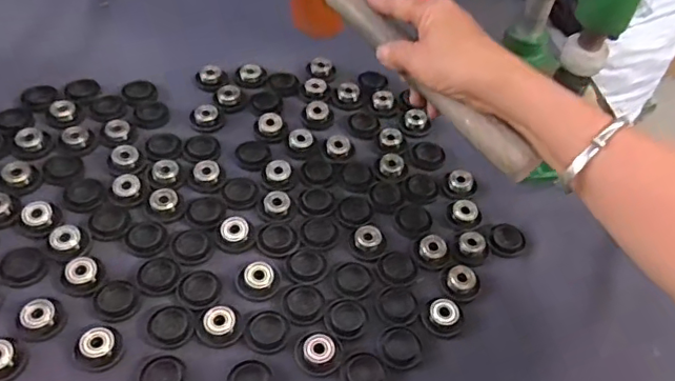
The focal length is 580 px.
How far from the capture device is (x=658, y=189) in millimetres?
339

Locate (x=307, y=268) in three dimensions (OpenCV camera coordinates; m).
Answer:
(-0.023, 0.062, 0.458)

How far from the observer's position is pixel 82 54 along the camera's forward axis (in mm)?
615

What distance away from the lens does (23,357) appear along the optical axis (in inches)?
15.79

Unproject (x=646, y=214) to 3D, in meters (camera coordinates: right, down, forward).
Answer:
(0.189, 0.015, 0.350)

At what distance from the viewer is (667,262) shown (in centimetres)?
34.5

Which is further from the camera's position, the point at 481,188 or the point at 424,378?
the point at 481,188

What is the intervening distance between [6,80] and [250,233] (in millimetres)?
299

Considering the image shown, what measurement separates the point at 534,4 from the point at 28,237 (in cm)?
51.3

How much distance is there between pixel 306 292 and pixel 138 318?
0.404 ft

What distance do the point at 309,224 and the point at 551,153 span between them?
0.201 meters

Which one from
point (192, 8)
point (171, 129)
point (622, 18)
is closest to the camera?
point (622, 18)

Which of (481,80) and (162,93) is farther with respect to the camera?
(162,93)

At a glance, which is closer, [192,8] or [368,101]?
[368,101]

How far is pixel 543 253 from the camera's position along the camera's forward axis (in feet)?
1.602

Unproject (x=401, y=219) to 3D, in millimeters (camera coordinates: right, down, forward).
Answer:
(56, 26, 500)

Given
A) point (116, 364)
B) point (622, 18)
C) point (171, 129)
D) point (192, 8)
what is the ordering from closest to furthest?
point (116, 364) < point (622, 18) < point (171, 129) < point (192, 8)

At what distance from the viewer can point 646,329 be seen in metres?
0.443

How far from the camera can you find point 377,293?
44.9 cm

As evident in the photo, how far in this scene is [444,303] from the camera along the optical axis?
438mm

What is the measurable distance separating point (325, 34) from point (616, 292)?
1.130ft

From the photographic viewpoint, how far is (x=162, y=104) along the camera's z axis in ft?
1.874

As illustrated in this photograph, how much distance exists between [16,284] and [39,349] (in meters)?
0.060
